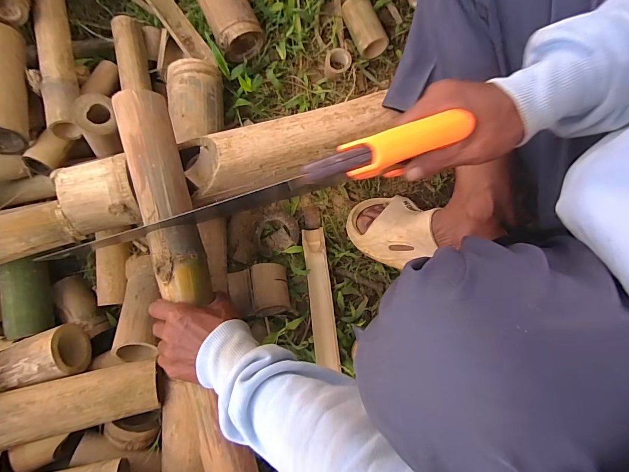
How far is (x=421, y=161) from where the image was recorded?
0.306 meters

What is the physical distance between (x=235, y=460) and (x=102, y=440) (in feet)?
0.630

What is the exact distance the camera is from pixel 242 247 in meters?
0.584

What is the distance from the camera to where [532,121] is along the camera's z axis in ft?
0.971

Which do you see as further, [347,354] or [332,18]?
[332,18]

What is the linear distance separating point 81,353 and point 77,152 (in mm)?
321

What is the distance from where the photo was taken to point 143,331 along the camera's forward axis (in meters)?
0.468

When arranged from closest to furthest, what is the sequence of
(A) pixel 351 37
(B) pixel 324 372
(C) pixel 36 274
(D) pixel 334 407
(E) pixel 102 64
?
(D) pixel 334 407
(B) pixel 324 372
(C) pixel 36 274
(E) pixel 102 64
(A) pixel 351 37

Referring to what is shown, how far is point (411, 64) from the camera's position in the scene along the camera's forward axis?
1.520ft

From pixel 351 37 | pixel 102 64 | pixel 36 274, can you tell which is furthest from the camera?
pixel 351 37

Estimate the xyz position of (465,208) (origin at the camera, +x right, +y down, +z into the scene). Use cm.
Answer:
(20.1, -3.7, 46.2)

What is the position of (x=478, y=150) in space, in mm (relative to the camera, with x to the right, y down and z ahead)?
(136, -71, 289)

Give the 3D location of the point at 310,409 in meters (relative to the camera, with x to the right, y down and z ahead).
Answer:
(-0.004, 0.143, 0.287)

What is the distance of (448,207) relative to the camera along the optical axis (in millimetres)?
489

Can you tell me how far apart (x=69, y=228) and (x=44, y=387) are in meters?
0.196

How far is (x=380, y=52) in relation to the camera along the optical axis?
25.47 inches

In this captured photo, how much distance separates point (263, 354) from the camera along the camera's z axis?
33.7cm

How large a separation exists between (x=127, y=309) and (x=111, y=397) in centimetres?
11.4

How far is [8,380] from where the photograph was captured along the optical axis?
1.409ft

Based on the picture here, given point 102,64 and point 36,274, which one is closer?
point 36,274

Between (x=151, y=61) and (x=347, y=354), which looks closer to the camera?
(x=347, y=354)

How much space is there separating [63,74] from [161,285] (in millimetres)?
357

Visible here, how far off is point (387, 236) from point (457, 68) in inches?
9.35
